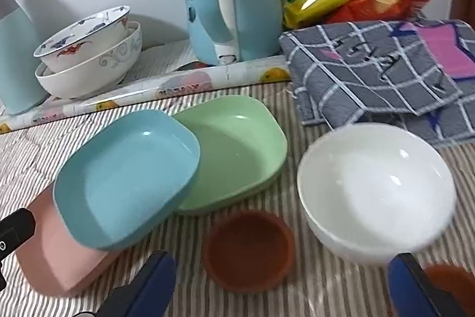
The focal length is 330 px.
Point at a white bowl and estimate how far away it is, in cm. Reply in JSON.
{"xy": [104, 69], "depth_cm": 40.0}
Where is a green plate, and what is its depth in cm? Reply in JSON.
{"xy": [243, 144], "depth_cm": 35.4}
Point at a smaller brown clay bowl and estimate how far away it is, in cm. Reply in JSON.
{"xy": [249, 252], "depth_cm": 25.3}
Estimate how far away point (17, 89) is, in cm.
43.3
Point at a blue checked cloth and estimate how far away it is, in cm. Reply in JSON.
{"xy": [350, 71], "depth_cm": 34.1}
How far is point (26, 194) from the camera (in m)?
0.339
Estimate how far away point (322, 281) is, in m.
0.248
